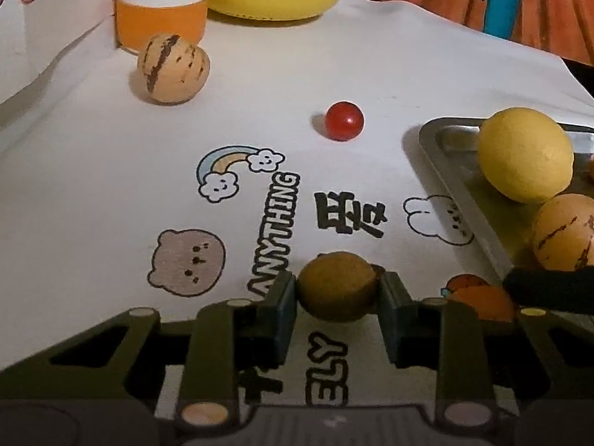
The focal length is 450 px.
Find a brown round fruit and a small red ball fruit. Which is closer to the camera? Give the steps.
Brown round fruit: pixel (336, 285), depth ≈ 15.0 cm
Small red ball fruit: pixel (344, 120), depth ≈ 27.3 cm
Compare the depths: 15.0 < 27.3
Closer to the camera: brown round fruit
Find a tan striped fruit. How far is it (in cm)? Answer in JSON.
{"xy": [572, 233], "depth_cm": 19.6}
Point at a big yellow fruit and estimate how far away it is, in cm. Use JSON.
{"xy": [527, 155], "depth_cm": 23.3}
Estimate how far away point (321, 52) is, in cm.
39.4
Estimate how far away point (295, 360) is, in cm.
15.6
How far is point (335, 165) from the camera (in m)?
0.260
